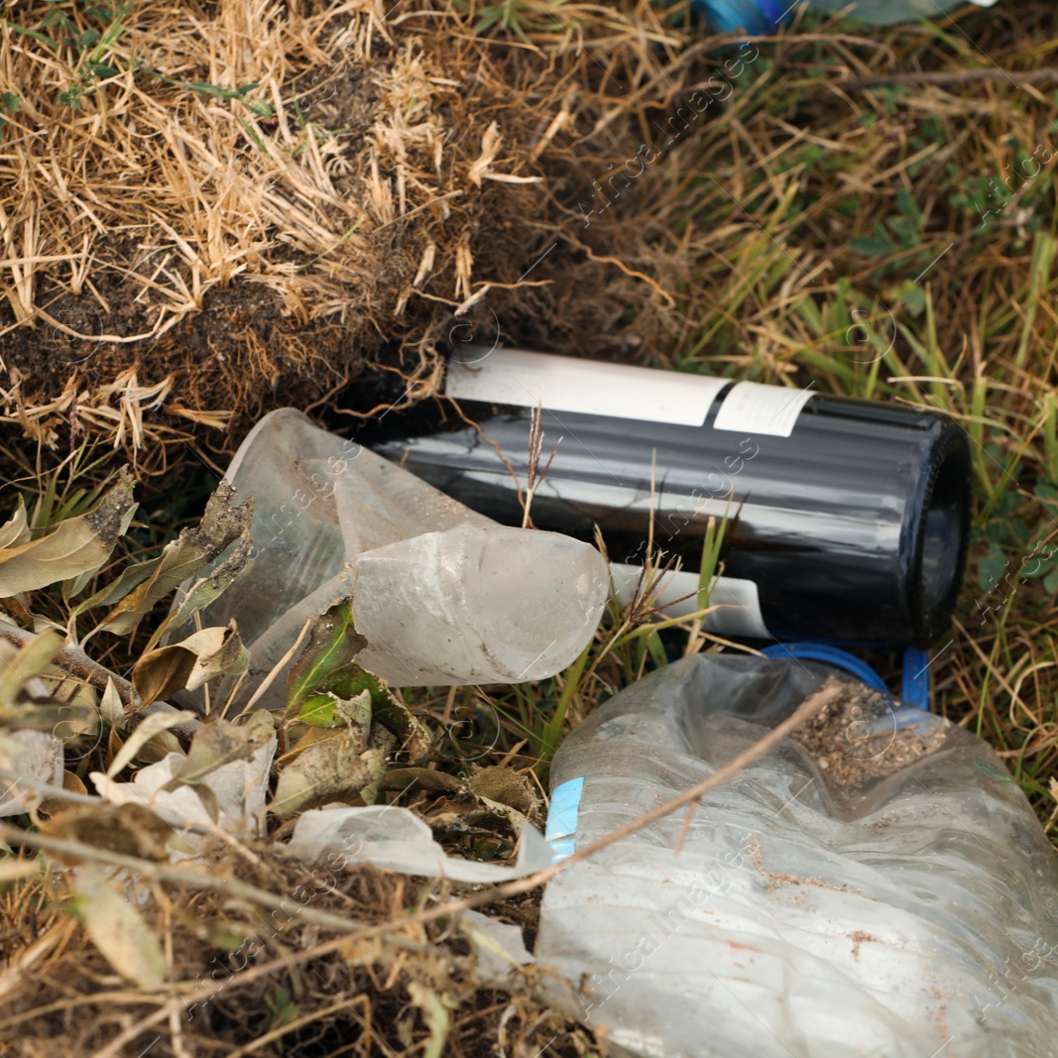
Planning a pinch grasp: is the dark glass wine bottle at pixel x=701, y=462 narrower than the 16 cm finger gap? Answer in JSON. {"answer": true}
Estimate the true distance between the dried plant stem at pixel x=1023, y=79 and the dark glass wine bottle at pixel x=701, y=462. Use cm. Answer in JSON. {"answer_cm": 23.1}
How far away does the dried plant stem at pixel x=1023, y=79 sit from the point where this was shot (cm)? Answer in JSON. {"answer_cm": 61.1}
